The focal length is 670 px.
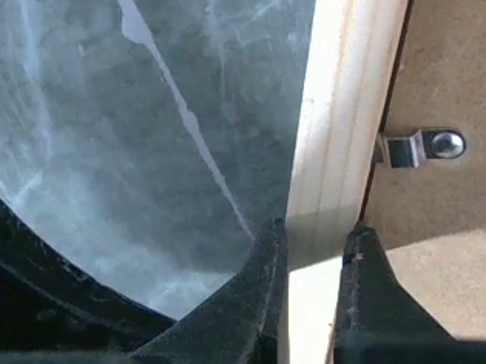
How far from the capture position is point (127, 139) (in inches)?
9.63

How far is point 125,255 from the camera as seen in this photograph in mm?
288

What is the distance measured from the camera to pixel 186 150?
234 millimetres

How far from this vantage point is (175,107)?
0.737 ft

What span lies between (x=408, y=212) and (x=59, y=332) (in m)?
0.104

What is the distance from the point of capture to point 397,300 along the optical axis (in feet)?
0.311

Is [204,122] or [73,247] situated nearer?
[204,122]

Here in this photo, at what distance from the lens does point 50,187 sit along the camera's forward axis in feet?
0.928

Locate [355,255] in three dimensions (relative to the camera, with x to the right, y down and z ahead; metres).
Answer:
(0.021, 0.013, 0.120)

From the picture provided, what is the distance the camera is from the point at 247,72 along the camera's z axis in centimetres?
20.2

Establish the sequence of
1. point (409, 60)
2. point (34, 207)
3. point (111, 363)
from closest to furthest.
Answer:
1. point (111, 363)
2. point (409, 60)
3. point (34, 207)

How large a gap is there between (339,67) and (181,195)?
5.16 inches

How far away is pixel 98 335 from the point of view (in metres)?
0.203

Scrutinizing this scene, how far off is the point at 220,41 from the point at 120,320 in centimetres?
8.8

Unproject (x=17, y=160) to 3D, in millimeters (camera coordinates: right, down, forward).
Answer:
(-86, -9, 280)

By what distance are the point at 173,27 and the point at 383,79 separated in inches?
3.65

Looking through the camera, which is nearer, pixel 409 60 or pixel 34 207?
pixel 409 60
